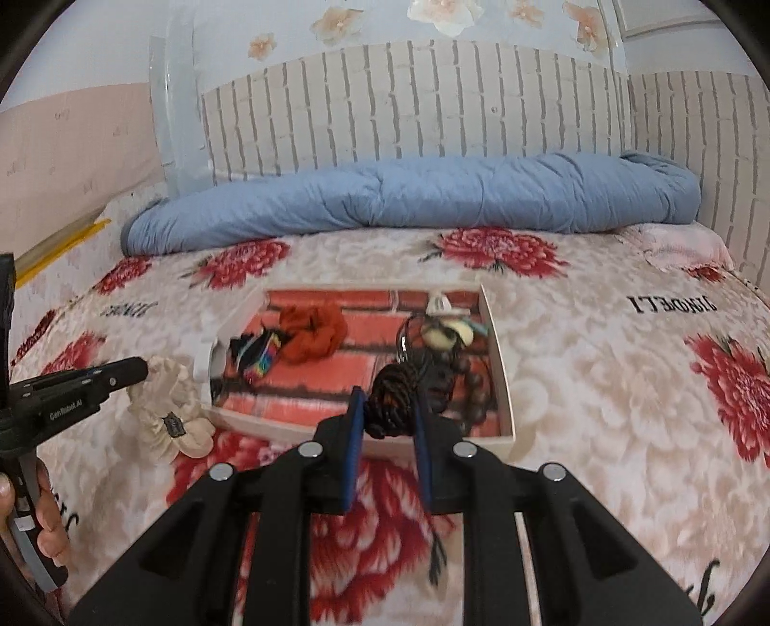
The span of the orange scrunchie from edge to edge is 66mm.
